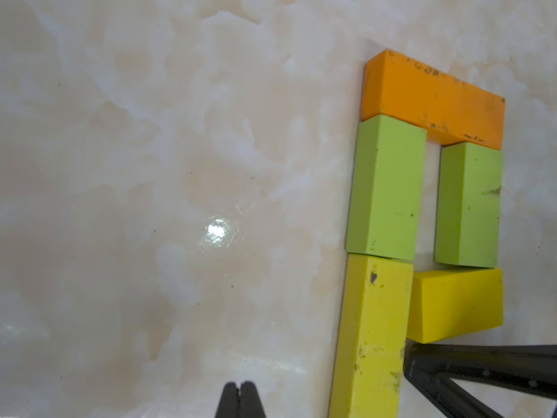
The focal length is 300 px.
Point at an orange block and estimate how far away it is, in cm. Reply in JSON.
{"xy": [431, 100], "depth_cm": 14.8}
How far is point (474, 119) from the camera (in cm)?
15.9
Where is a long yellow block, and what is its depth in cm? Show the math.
Pixel: (370, 364)
Endpoints: (334, 361), (402, 369)
Apparent size = √((402 - 334)² + (369 - 361)²) = 68 px
Real size ≈ 3.2 cm
Depth = focal length × real size / apparent size = 300 × 3.2 / 68 = 14.1 cm
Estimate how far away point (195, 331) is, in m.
0.124
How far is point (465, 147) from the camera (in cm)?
15.7
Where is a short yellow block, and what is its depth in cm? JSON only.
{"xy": [457, 305], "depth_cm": 15.4}
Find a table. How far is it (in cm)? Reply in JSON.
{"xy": [45, 199], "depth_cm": 10.6}
